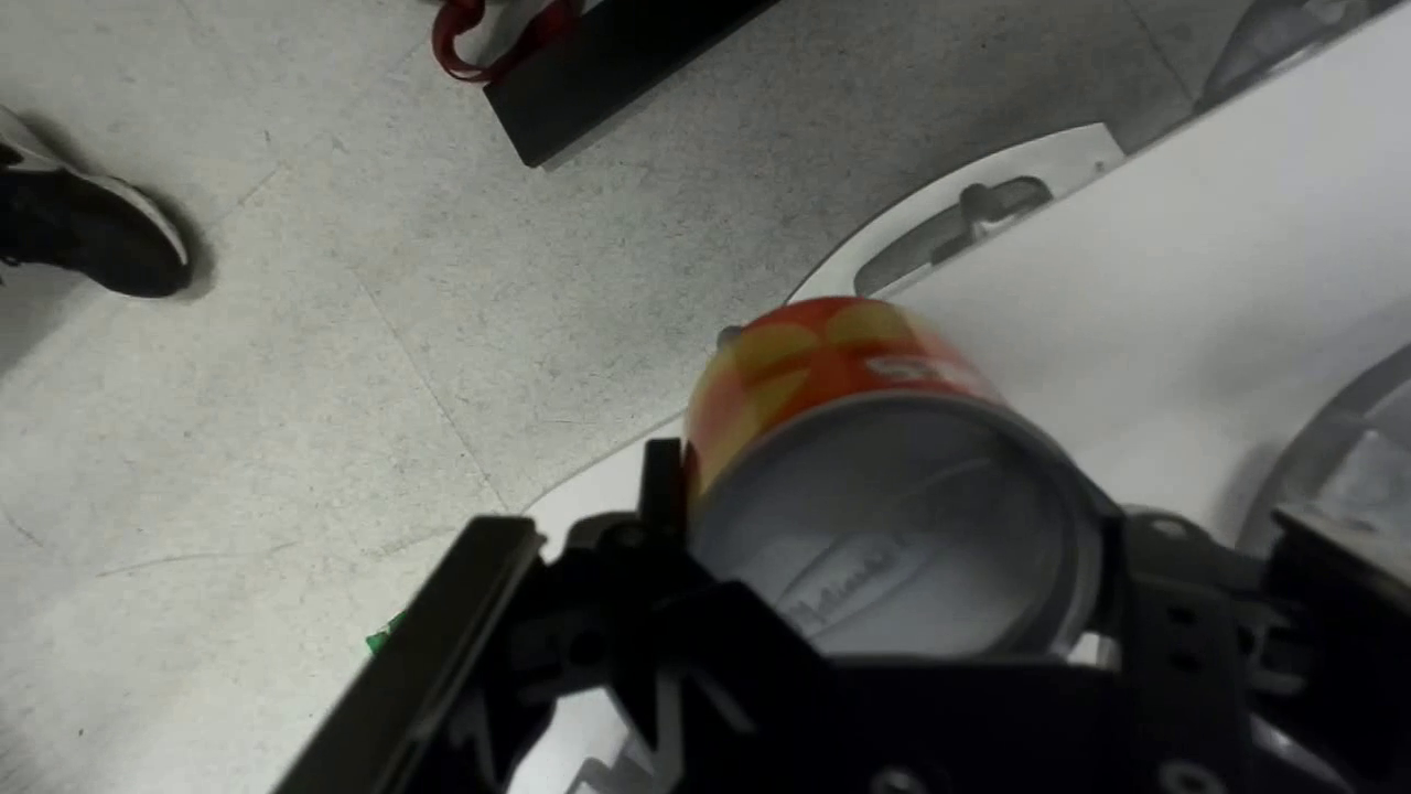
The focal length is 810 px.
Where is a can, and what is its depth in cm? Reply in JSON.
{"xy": [898, 511], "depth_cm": 13.6}
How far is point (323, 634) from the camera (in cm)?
76.3
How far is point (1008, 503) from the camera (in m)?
0.14
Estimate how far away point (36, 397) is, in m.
0.80
